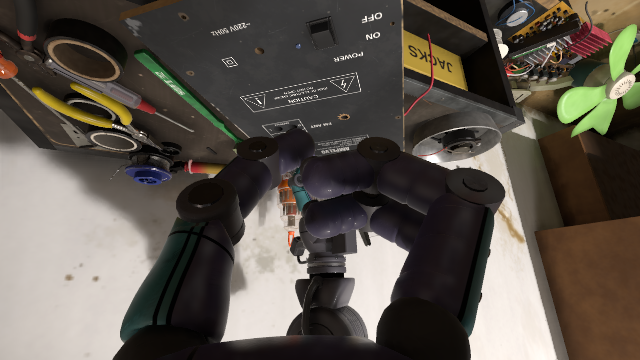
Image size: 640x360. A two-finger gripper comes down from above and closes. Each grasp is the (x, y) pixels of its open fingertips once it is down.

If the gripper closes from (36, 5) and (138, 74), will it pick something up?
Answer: Yes

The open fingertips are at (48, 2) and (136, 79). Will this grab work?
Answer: Yes

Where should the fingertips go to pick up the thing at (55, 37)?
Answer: [[37, 4], [126, 80]]

